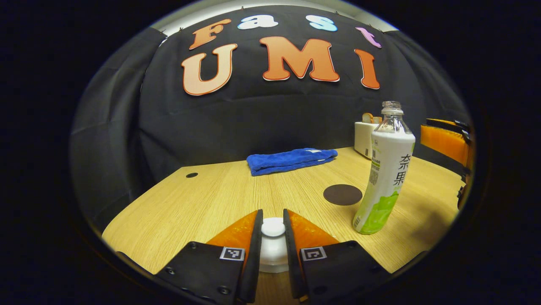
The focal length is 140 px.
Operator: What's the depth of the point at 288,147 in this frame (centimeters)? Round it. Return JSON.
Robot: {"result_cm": 62}
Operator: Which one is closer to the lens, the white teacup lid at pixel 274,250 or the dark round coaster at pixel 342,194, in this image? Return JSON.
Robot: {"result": "white teacup lid"}
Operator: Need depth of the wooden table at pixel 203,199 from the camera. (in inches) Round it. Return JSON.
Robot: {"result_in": 13}
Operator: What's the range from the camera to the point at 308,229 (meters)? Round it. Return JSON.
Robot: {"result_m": 0.10}
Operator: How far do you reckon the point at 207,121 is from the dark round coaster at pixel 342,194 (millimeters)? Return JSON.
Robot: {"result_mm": 613}
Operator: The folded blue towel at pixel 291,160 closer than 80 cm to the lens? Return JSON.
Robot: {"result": true}
